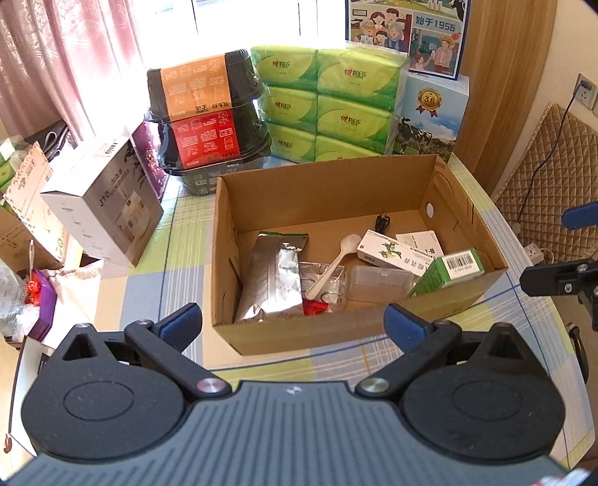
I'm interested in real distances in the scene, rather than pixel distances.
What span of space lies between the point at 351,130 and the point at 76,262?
110.1cm

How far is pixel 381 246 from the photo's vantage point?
0.387 meters

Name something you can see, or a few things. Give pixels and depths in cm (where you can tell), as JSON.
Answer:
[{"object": "smooth white plastic spoon", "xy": [333, 267], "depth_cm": 38.2}, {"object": "crinkled shiny foil pouch", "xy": [275, 280], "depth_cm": 33.6}, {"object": "clear plastic case", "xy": [379, 280]}]

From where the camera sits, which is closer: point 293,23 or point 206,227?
point 206,227

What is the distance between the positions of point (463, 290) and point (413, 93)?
0.371 meters

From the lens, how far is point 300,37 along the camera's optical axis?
396mm

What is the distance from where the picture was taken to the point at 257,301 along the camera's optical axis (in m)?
0.324

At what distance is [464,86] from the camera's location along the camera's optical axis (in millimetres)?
397

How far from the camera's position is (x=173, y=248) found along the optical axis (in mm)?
457

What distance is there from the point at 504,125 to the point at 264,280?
90.6 cm

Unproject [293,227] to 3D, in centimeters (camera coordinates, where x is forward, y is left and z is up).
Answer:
(46.7, 0.1, 1.8)

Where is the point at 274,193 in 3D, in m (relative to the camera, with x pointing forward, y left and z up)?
(0.404, 0.029, 0.065)

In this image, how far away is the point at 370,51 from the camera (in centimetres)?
34.3

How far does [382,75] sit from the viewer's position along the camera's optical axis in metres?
0.341

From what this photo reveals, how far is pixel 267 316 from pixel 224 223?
12.4cm

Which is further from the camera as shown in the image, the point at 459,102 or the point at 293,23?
the point at 293,23

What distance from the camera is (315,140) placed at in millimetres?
498

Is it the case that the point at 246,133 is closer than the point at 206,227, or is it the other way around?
the point at 246,133
